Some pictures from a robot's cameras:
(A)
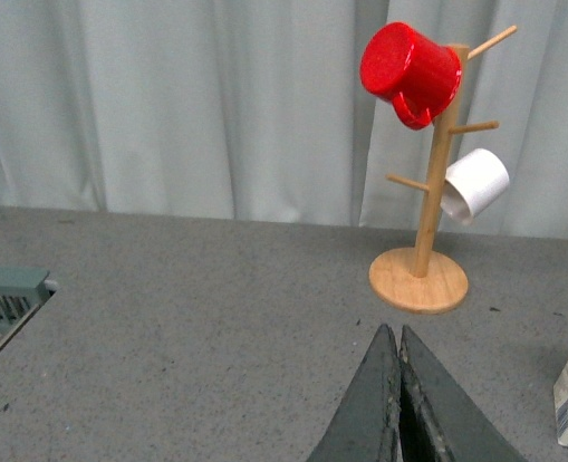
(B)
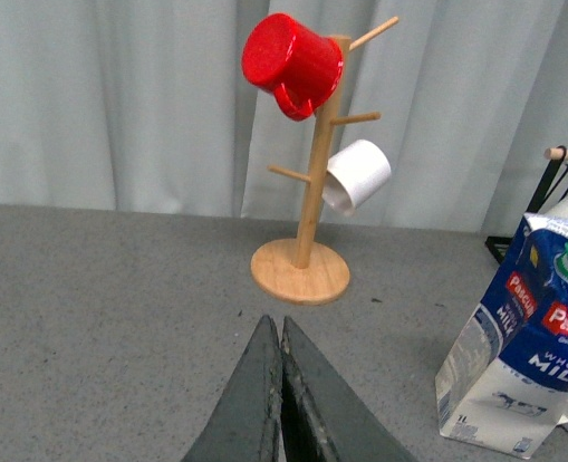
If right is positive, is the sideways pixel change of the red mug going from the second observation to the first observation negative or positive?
Positive
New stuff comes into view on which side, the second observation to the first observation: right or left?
Left
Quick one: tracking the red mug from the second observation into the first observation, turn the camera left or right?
Right
